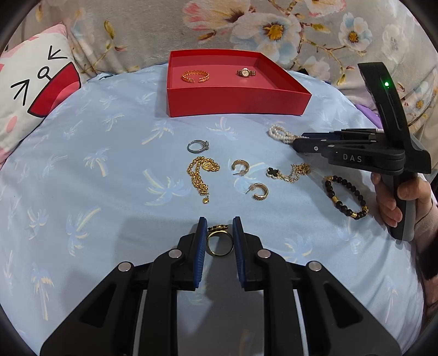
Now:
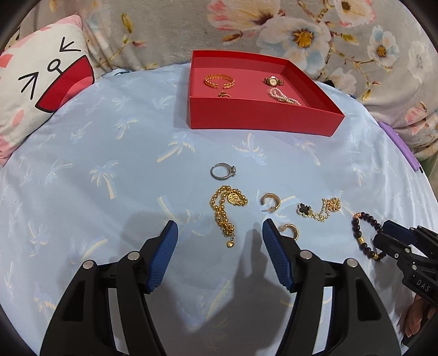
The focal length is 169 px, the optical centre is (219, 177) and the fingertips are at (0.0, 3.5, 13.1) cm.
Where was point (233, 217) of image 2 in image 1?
[207, 180]
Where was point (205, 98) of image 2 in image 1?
[181, 89]
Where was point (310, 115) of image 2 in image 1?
[278, 96]
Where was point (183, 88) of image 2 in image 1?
[162, 85]
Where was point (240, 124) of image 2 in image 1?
[214, 109]
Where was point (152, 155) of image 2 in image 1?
[137, 140]
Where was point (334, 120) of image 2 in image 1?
[302, 100]
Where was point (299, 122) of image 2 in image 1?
[268, 104]
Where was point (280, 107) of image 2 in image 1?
[250, 91]
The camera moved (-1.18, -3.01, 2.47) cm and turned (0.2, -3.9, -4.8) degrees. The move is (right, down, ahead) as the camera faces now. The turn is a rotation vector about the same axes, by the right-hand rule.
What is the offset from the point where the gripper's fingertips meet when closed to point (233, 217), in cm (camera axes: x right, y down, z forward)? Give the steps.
Match in image 1: (207, 180)
Lens distortion: small
With the camera's turn undone = (207, 180) rotated by (-0.2, 3.9, 4.8) degrees = (218, 180)
Parallax in y = 180 - 217 = -37 px
Pixels from centre = 180 - 177 = 3 px
Depth = (focal length · move down - pixels from centre · move ahead) / parallax = (169 · (-3.01) - 3 · 2.47) / (-37) = (-508.69 - 7.41) / (-37) = -516.1 / (-37) = 13.9 cm
Right of the camera = (x - centre x) · depth / focal length = (233 - 219) · 13.9 / 169 = 1.2 cm
Down from the camera = (y - centre y) · depth / focal length = (217 - 177) · 13.9 / 169 = 3.3 cm
From the fingertips = (right, down, depth) - fingertips = (1.2, 3.3, 13.9) - (0.0, 3.5, 13.1) = (1.2, -0.2, 0.8) cm
Between the fingers? maybe
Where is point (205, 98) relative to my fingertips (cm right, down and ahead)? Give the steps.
Match in image 1: (181, 89)
Lens distortion: too large to triangulate
Depth by eye ≈ 17.6 cm
Right of the camera ≈ -1.5 cm
Down from the camera ≈ -8.9 cm
From the fingertips = (right, down, depth) - fingertips = (-1.5, -8.9, 17.6) - (0.0, 3.5, 13.1) = (-1.5, -12.4, 4.5) cm
Between the fingers? no
